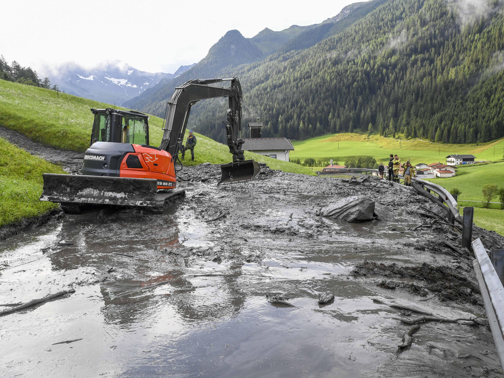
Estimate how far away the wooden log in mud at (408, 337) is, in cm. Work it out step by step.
Opposite edges: (416, 324), (403, 348)
Real size ≈ 34.1 cm
Size in pixels = √((416 − 403)² + (348 − 324)²) = 27 px
Focal length ≈ 310 px
Depth = focal length × real size ÷ size in pixels = 310 × 34.1 ÷ 27 = 391.5 cm
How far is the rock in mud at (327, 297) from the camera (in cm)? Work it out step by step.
Opposite edges: (318, 298), (334, 298)
Real size ≈ 25.2 cm
Size in pixels = 334 − 318 = 16 px
Depth = focal length × real size ÷ size in pixels = 310 × 25.2 ÷ 16 = 488.2 cm
